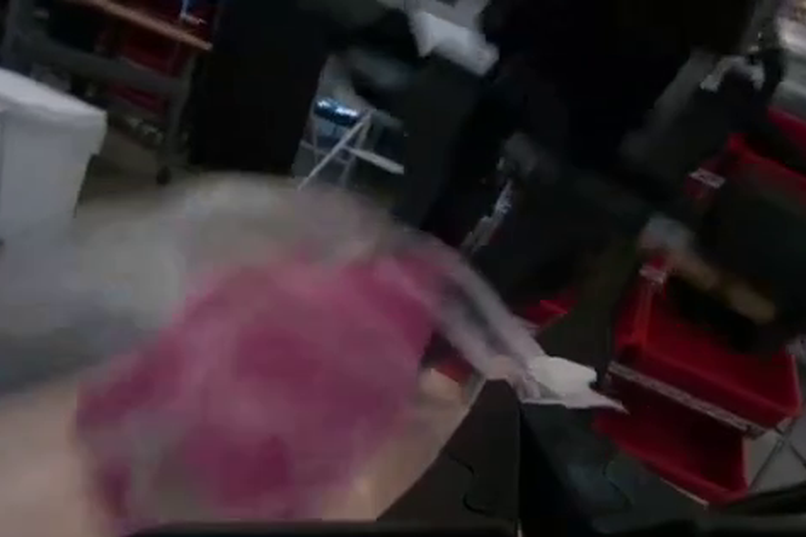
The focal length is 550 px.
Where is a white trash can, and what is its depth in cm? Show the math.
Position in the image: (33, 130)
Edge pixels: (27, 233), (29, 79)
Apparent span = √((29 - 27)² + (233 - 79)²) = 154 px
True span ≈ 57.0 cm
Distance from the camera = focal length × true span / apparent span = 550 × 57.0 / 154 = 203.6 cm
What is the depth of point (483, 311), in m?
0.155
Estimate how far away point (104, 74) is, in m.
3.085
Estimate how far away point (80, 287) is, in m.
2.080
